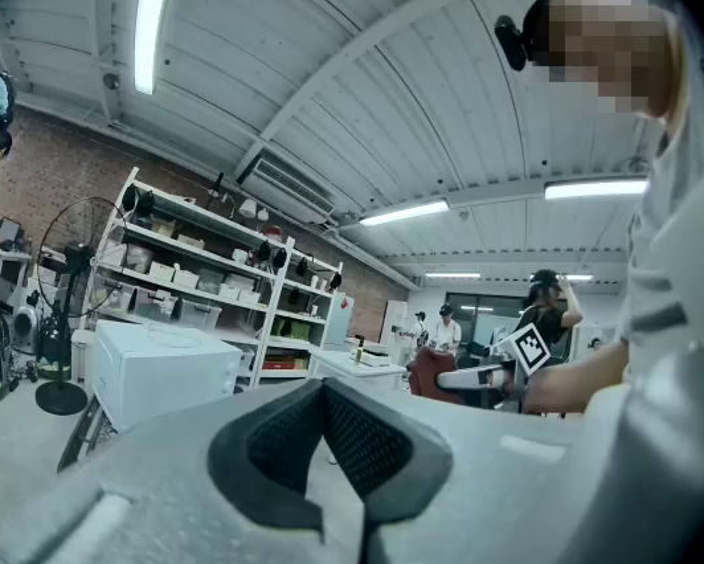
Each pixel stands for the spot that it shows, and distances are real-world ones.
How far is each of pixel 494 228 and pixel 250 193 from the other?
3657 mm

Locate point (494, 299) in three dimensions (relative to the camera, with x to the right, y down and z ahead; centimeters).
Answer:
(386.7, 46.9, 495.4)

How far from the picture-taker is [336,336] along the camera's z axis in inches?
125.68

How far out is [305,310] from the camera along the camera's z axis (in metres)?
3.30

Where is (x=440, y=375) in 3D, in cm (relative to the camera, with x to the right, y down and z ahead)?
(13.1, 13.4, 27.0)

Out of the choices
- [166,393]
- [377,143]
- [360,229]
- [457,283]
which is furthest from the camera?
[457,283]

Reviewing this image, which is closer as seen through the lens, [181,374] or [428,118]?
[181,374]

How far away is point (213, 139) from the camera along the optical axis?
5.942 ft

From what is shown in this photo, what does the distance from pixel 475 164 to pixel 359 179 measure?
4.427 ft

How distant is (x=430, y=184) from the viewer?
2228 mm

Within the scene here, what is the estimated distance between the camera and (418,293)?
605.1cm

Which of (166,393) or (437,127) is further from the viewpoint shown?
(437,127)

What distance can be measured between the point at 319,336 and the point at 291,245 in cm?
144.5

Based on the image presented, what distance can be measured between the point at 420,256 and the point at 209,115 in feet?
14.48

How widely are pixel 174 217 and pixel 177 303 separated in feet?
3.64

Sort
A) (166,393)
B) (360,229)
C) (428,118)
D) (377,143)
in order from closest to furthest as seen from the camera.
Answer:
(166,393) < (428,118) < (377,143) < (360,229)

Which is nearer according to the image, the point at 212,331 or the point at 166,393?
the point at 166,393

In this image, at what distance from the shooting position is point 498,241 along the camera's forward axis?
3077mm

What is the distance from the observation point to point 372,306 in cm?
489.0

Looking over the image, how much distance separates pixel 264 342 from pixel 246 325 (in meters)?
0.58

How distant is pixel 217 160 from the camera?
2.21m

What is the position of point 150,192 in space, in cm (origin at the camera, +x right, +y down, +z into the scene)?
(-183.4, -85.7, 120.6)

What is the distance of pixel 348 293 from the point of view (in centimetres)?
423.2
